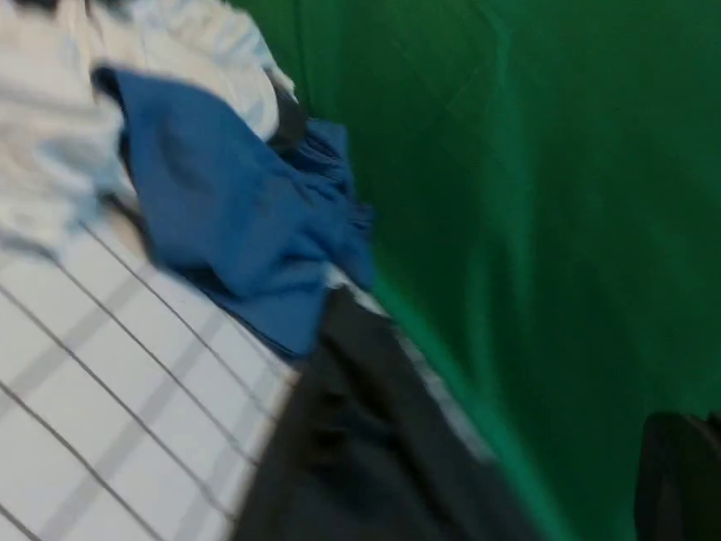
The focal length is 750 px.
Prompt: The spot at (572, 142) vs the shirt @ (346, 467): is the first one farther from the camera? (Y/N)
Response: Y

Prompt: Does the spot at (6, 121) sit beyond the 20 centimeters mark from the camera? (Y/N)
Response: Y

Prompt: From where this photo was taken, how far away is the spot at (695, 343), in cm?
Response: about 60.8 centimeters

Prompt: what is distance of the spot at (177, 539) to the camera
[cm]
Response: about 30.8 centimeters

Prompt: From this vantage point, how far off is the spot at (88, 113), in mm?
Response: about 371 millimeters

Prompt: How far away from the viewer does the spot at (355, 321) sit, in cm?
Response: about 55.7 centimeters

